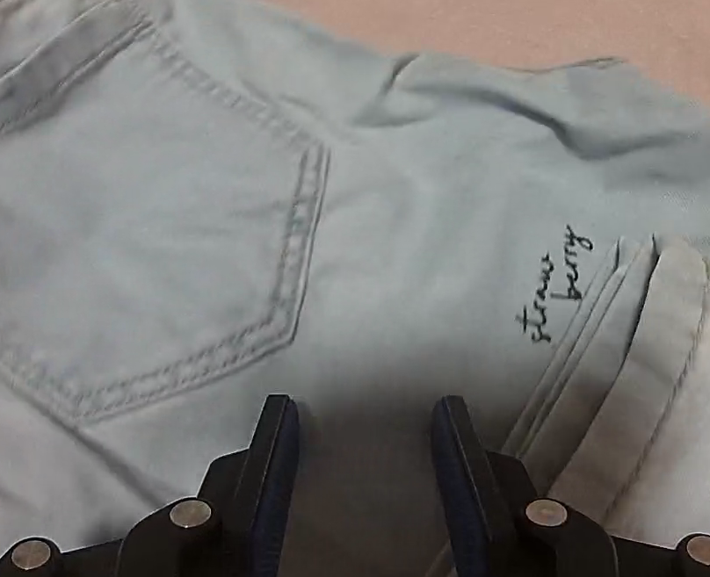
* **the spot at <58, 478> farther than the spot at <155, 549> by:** 4.8 centimeters
